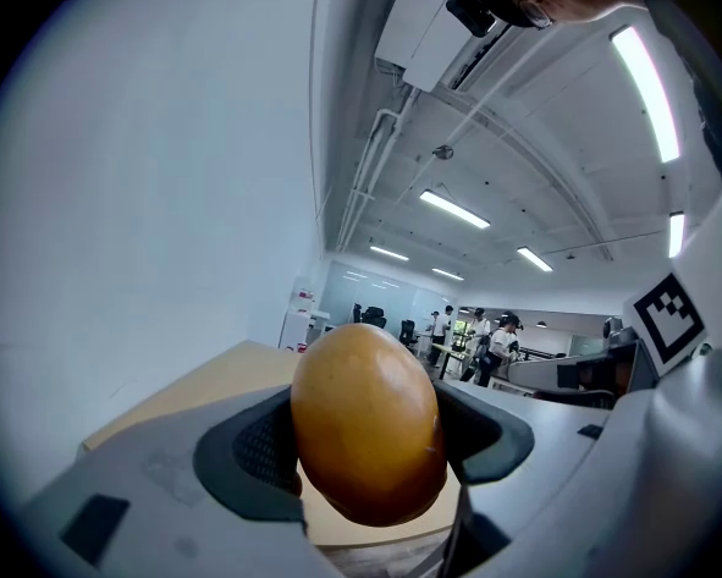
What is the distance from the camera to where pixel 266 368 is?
2.396ft

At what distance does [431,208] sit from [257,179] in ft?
12.150

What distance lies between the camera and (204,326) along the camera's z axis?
0.541 metres

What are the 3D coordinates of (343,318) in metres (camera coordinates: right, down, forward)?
(-0.478, 0.818, 5.076)

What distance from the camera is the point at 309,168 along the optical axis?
4.048ft

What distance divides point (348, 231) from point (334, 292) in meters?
1.782

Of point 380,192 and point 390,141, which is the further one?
point 380,192

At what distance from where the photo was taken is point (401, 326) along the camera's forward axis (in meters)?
5.212

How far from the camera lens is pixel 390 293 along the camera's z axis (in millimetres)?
5216

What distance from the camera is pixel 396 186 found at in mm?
3246

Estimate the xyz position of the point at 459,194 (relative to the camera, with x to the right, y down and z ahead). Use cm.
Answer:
(174.9, -168.8, 285.1)

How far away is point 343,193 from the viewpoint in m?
3.497

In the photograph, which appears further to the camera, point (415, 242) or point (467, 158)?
point (415, 242)

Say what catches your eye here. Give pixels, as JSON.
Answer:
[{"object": "fruit", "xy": [364, 409]}]

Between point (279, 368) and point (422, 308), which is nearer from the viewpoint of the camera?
point (279, 368)

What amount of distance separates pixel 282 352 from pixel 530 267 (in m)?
5.913

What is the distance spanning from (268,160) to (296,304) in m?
1.690

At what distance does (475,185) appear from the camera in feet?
8.092
